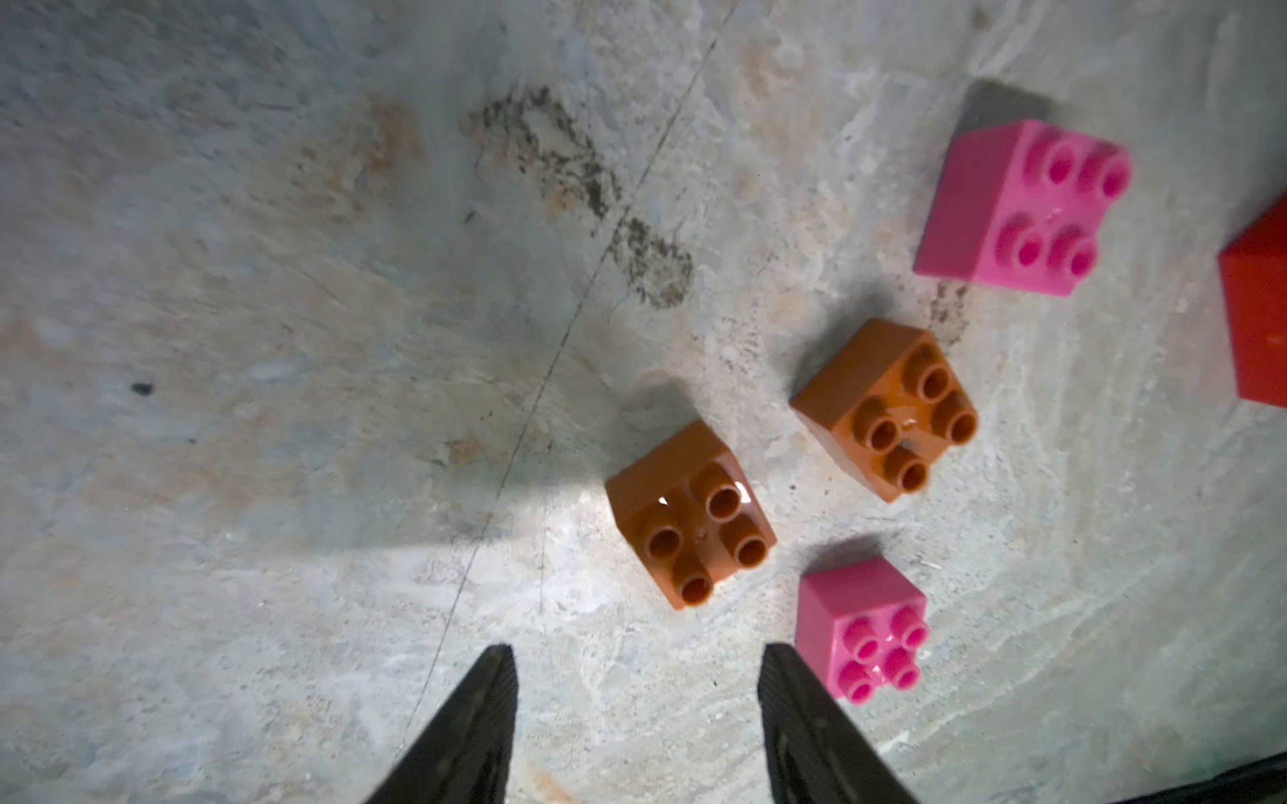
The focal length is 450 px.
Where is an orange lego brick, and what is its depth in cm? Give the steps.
Pixel: (686, 506)
Opposite edges: (649, 453), (731, 573)
Size in the image = √((731 − 649)² + (573 − 453)²) = 145 px
True size ≈ 3.6 cm
Distance = focal length × true size ÷ size in the image = 450 × 3.6 ÷ 145 = 11.2 cm
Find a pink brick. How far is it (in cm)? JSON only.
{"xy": [1034, 179], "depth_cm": 9.8}
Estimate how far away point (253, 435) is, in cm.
10.0
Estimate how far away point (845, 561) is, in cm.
15.1
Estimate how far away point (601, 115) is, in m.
0.10
